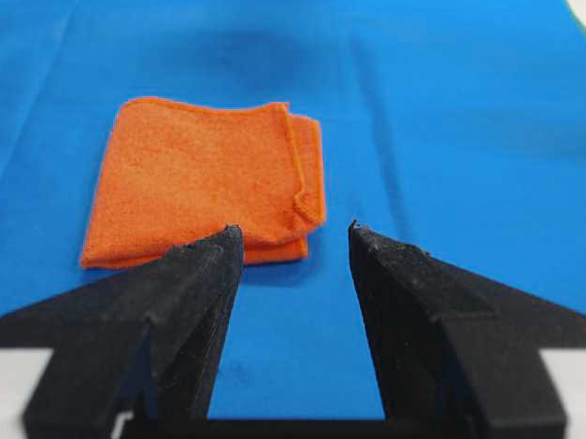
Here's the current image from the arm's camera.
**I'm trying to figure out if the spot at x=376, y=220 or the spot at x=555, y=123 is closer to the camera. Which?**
The spot at x=376, y=220

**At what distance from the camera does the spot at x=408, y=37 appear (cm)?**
About 57.5 centimetres

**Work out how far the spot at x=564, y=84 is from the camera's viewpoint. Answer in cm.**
About 53.2 centimetres

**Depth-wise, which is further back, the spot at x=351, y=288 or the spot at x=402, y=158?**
The spot at x=402, y=158

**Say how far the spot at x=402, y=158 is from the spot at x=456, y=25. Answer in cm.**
About 21.8 centimetres

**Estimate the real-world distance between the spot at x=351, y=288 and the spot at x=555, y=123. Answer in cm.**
About 24.9 centimetres

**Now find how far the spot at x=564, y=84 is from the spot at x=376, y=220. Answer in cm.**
About 25.4 centimetres

